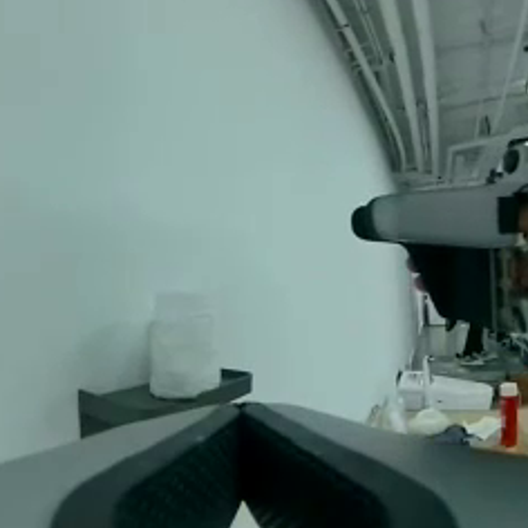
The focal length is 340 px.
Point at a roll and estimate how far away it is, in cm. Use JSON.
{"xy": [180, 341], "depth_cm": 31.2}
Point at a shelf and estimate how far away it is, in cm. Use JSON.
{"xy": [151, 406], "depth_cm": 26.6}
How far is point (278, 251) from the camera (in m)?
0.71
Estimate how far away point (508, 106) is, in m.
2.61
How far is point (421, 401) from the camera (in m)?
1.46
